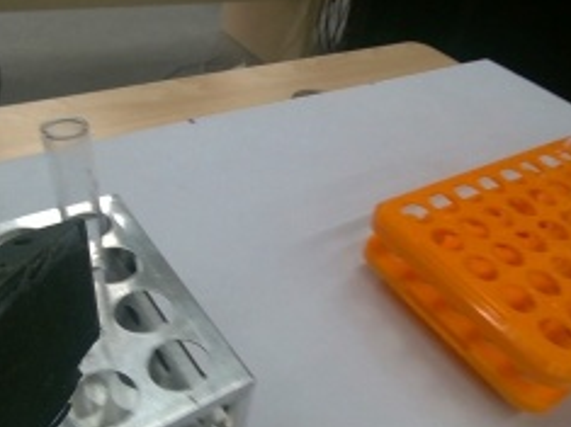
depth of point (193, 197) = 33.8 centimeters
point (300, 23) to point (258, 61) dist = 30.9 centimeters
point (300, 23) observed depth = 187.9 centimeters
point (74, 297) depth value = 8.3 centimeters
point (258, 61) depth value = 213.6 centimeters
